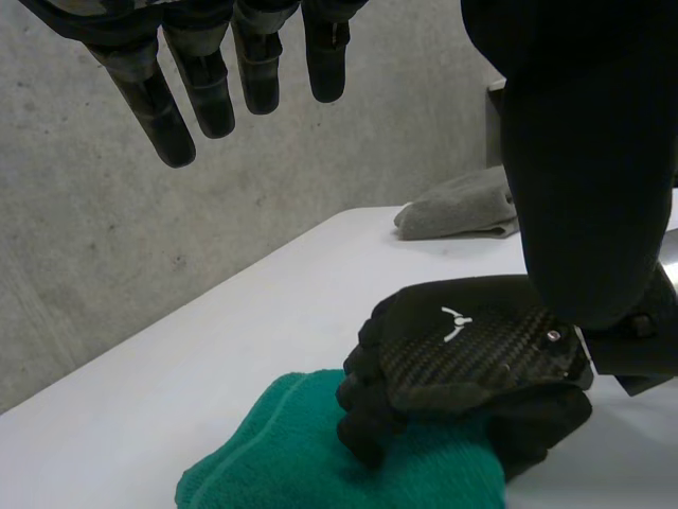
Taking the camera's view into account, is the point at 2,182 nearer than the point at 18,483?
No

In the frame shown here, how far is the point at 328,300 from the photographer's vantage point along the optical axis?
0.57 metres

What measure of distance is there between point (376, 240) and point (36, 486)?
1.822 feet

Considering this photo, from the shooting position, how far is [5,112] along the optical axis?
1.743 feet

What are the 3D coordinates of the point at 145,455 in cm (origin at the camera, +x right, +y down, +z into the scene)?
(-17.8, 18.1, 37.7)

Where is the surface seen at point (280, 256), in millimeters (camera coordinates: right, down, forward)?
(-118, -4, 823)

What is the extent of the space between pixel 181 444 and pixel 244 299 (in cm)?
30.6

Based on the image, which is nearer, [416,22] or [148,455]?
[148,455]

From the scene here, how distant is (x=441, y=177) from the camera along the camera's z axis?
4.557 ft

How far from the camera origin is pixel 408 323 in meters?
0.22

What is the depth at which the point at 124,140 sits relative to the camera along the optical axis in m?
0.64

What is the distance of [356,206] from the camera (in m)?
1.06

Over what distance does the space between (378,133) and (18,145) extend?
0.81 meters

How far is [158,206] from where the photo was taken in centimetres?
68.5

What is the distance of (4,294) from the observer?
538 mm

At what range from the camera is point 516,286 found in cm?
21.6

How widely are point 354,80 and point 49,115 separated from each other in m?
0.69

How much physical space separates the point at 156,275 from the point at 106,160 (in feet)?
0.63

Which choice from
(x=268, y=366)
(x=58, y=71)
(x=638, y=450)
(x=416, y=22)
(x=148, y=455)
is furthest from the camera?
(x=416, y=22)

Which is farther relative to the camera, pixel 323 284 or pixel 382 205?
pixel 382 205

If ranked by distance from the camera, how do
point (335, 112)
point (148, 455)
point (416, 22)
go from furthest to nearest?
point (416, 22) > point (335, 112) > point (148, 455)

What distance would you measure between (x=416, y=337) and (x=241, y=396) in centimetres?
27.2

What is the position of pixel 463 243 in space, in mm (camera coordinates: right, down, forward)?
(184, -22, 619)
